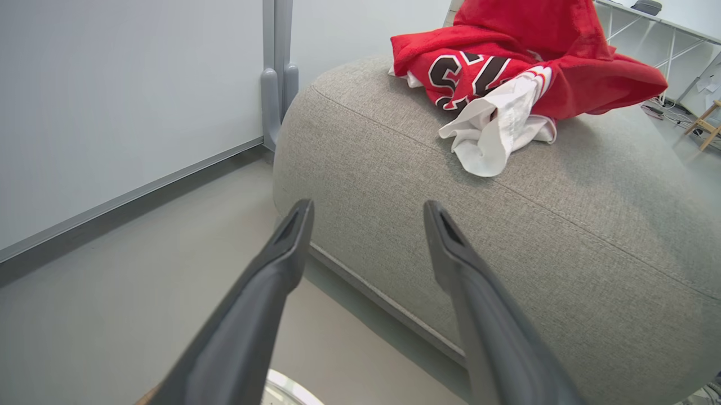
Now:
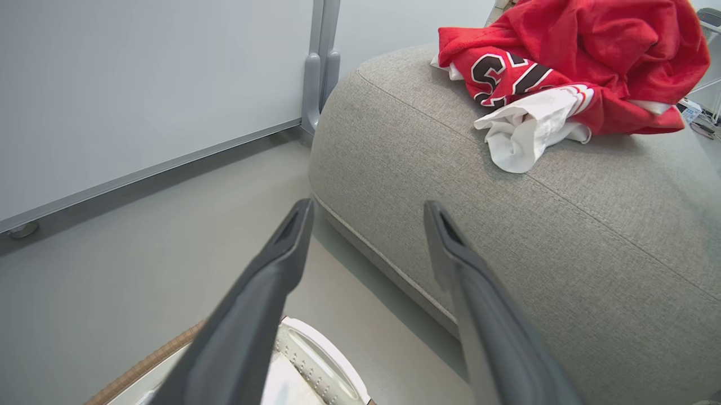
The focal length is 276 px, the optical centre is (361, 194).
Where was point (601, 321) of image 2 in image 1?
[589, 327]
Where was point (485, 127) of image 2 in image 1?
[451, 136]
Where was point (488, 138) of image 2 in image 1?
[454, 148]
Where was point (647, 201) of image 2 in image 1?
[620, 198]
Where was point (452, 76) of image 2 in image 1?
[410, 84]
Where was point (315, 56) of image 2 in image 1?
[271, 71]
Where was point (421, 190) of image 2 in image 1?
[391, 207]
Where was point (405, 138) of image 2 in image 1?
[368, 154]
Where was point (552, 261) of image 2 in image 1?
[533, 270]
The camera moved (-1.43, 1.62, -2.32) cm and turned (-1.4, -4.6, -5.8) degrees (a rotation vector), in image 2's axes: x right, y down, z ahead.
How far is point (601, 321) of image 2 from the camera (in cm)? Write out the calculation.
Match in image 1: (589, 327)
Lens distortion: too large to triangulate
Estimated depth ≈ 25.1 cm
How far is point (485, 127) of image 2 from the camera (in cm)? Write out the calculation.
Match in image 1: (451, 136)
Lens distortion: small
With the camera's turn undone = (451, 136) rotated by (1.4, 4.6, 5.8) degrees = (483, 138)
Parallax in y = 138 - 127 = 11 px
Pixels from centre = 138 - 194 = -56 px
Depth = (focal length × move down - pixels from centre × move ahead) / parallax = (276 × 1.62 - (-56) × (-2.32)) / 11 = (447.12 - 129.92) / 11 = 317.2 / 11 = 28.8 cm
